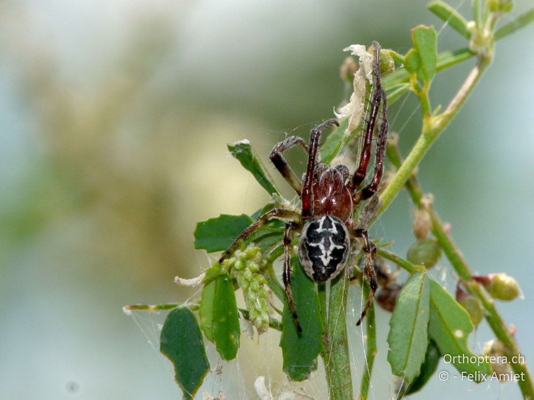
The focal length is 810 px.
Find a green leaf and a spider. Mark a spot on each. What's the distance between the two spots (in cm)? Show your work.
Green leaf: pixel (309, 324), depth ~ 5.5 cm
Spider: pixel (328, 204), depth ~ 7.3 cm
Gap in the image plane ~ 0.8 cm
Depth gap = 7.3 - 5.5 = 1.8 cm
Total distance = sqrt(gap in the image plane**2 + depth gap**2) = sqrt(0.8**2 + 1.8**2) = 2.0 cm
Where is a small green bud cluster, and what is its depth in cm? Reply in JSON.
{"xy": [251, 283], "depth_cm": 5.4}
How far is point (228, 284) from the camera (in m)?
0.056
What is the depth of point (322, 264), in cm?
5.9
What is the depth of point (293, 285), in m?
0.061
